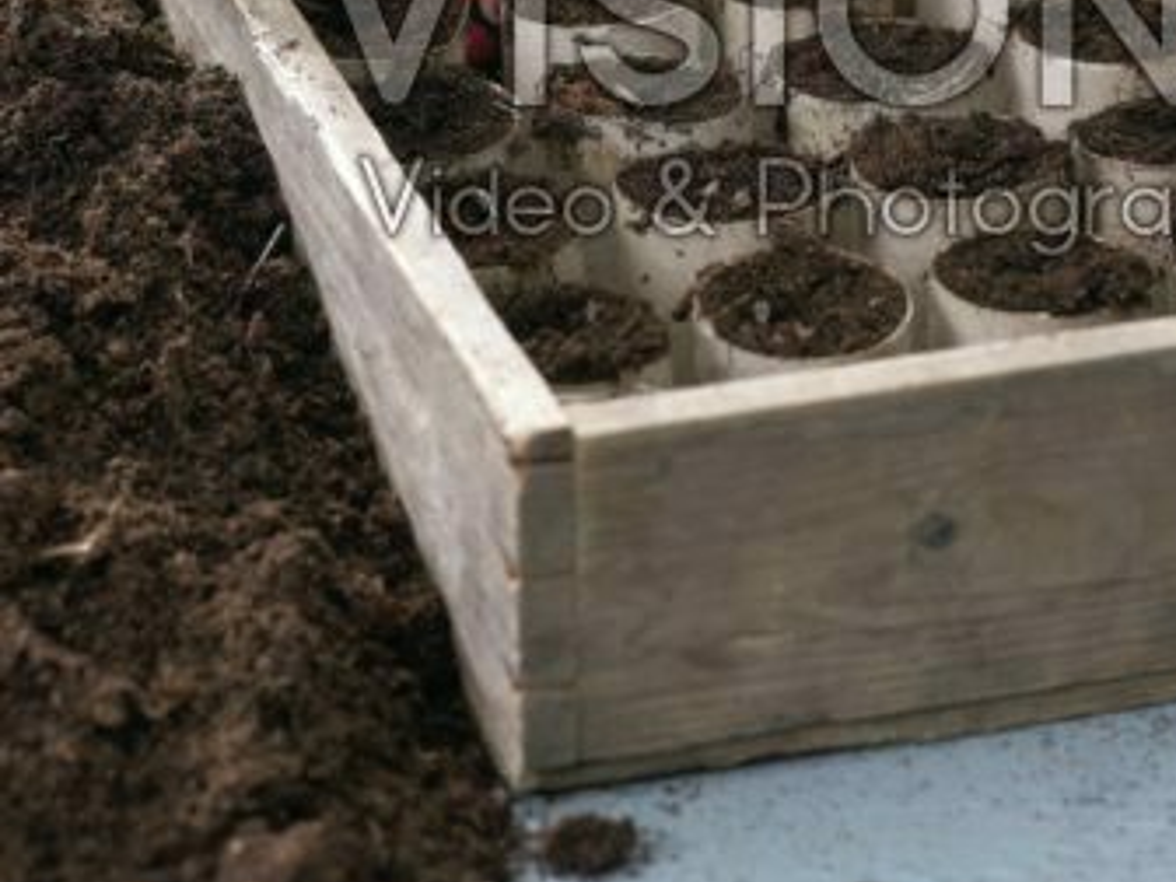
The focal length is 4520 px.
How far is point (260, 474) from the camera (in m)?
0.896
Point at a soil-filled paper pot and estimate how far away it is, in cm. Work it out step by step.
Location: (1037, 288)
Endpoints: (929, 295), (1163, 278)
Apparent span = sqrt((1163 - 929)**2 + (295 - 278)**2) = 235 px
Physical span ~ 4.8 cm
Depth = focal length * physical span / apparent span = 4520 * 4.8 / 235 = 92.3 cm
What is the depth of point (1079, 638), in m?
0.871
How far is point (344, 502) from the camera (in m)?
0.900
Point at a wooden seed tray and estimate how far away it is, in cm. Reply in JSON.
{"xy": [978, 442], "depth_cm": 84.6}
